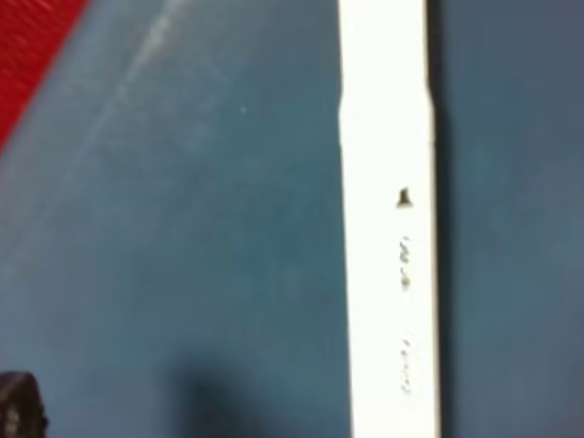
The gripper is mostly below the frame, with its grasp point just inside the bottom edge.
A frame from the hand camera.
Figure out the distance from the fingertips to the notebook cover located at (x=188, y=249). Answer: Approx. 0.049 meters.
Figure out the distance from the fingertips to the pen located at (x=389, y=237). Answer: Approx. 0.032 meters.
